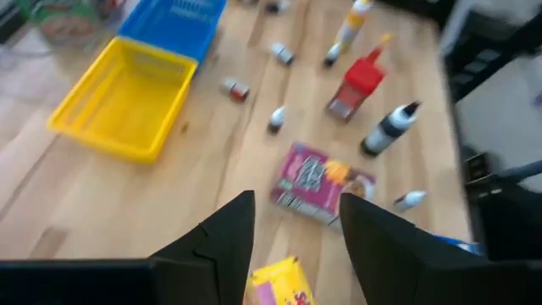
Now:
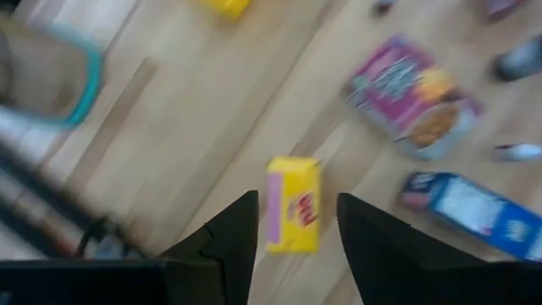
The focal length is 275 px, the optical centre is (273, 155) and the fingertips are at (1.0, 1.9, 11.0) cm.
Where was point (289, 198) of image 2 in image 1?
[284, 301]
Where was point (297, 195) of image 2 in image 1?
[292, 296]
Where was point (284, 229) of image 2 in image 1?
out of view
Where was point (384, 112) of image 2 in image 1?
[312, 202]
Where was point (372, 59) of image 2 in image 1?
[287, 164]
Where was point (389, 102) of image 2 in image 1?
[315, 191]
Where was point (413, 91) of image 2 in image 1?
[326, 179]
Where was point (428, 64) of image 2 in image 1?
[326, 158]
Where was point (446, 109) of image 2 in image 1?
[354, 185]
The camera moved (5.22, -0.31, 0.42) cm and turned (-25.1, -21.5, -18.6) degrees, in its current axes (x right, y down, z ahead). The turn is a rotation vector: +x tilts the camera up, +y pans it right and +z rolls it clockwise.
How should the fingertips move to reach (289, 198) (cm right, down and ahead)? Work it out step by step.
In image 1: (284, 301)
Lens distortion: small
Corrected for the turn = (284, 301) rotated by (25.1, 21.5, 18.6) degrees = (358, 186)
Parallax in x = 358 − 289 = 69 px
Pixels from centre = 358 − 273 = 85 px
Depth = (focal length × move right − pixels from centre × move ahead) / parallax = (275 × 5.22 − 85 × 0.42) / 69 = (1435.5 − 35.7) / 69 = 1399.8 / 69 = 20.3 cm
Right of the camera = (x − centre x) × depth / focal length = (289 − 273) × 20.3 / 275 = 1.2 cm
Down from the camera = (y − centre y) × depth / focal length = (198 − 155) × 20.3 / 275 = 3.2 cm
Offset = (right, down, depth) − fingertips = (1.2, 3.2, 20.3) − (1.0, 1.9, 11.0) = (0.2, 1.3, 9.3) cm
Between the fingers? no
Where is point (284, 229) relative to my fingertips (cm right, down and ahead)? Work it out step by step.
In image 1: out of view, so can't triangulate
Depth ≈ 20.8 cm
Right of the camera = (x − centre x) × depth / focal length = (284 − 273) × 20.8 / 275 = 0.8 cm
Down from the camera = (y − centre y) × depth / focal length = (229 − 155) × 20.8 / 275 = 5.6 cm
Offset = (right, down, depth) − fingertips = (0.8, 5.6, 20.8) − (1.0, 1.9, 11.0) = (-0.2, 3.7, 9.8) cm
Between the fingers? no
